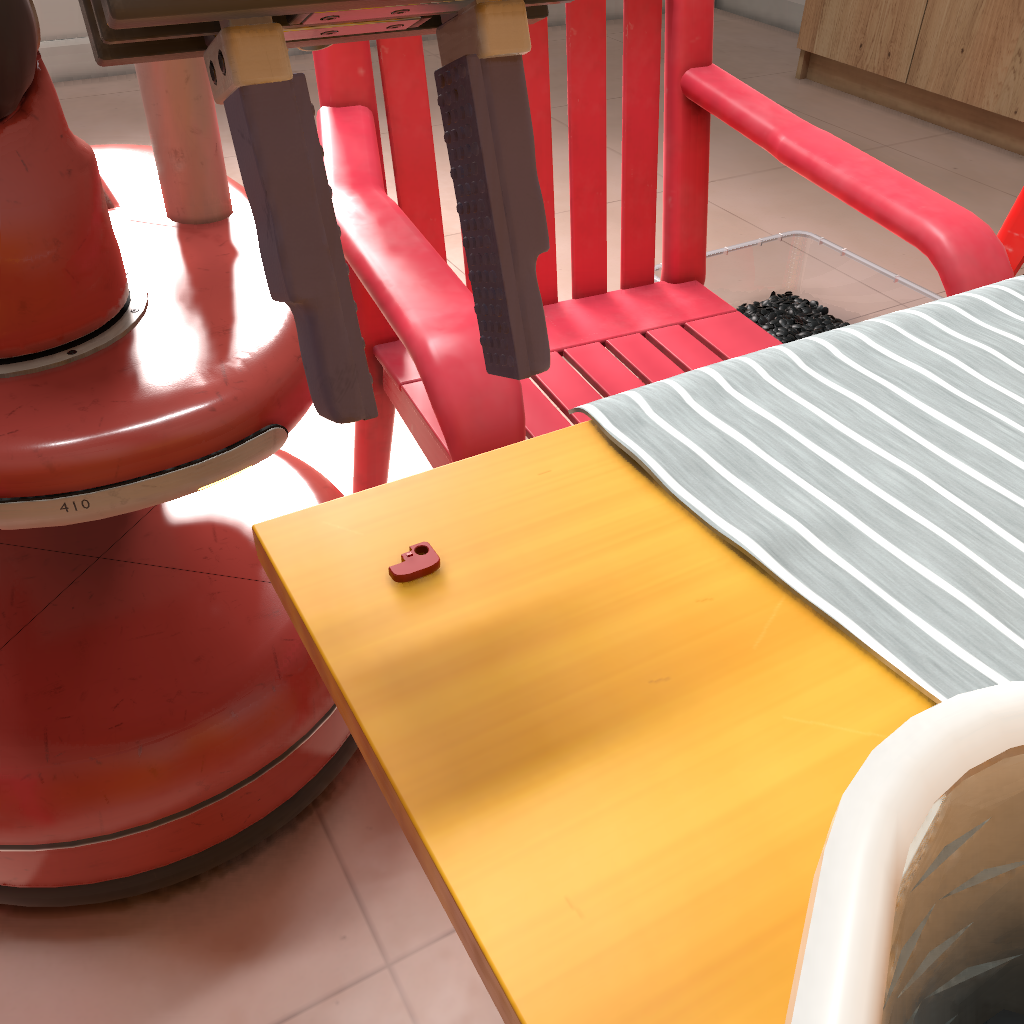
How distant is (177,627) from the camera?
0.765 metres

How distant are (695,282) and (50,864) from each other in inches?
32.72

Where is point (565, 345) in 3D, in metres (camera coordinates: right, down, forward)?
(0.053, -0.165, 0.936)

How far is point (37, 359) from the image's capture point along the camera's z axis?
22.52 inches

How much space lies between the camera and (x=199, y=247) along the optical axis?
713mm

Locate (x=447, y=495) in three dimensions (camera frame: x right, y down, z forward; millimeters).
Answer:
(-23, -6, 340)

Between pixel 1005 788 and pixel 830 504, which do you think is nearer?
pixel 1005 788

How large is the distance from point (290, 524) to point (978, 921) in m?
0.250

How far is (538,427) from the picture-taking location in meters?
0.824

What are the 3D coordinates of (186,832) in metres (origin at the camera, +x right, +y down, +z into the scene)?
(-0.249, 0.246, 0.724)

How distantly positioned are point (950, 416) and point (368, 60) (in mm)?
636

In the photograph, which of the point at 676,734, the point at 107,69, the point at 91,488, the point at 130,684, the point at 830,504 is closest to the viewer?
the point at 676,734

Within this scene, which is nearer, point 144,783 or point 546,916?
point 546,916

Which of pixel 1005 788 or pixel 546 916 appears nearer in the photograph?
pixel 1005 788

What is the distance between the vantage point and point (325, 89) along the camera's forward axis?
815 millimetres

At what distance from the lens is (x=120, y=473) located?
0.535m

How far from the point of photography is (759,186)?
2.036 m

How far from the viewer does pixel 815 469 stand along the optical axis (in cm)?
35.3

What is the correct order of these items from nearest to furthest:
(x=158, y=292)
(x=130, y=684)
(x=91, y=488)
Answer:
1. (x=91, y=488)
2. (x=158, y=292)
3. (x=130, y=684)

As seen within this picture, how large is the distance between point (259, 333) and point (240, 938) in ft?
1.543

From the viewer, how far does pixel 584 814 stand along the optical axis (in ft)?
0.786

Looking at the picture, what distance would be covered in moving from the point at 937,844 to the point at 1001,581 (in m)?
0.226

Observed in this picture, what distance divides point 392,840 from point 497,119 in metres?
0.705
